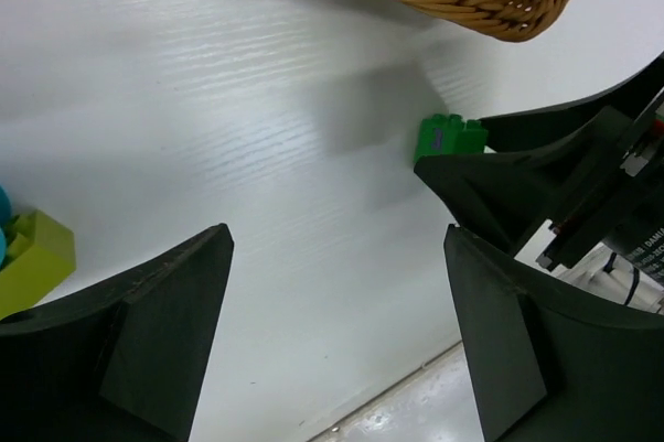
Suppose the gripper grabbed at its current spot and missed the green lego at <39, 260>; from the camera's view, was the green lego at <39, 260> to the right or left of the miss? left
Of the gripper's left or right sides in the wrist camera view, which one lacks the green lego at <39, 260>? right
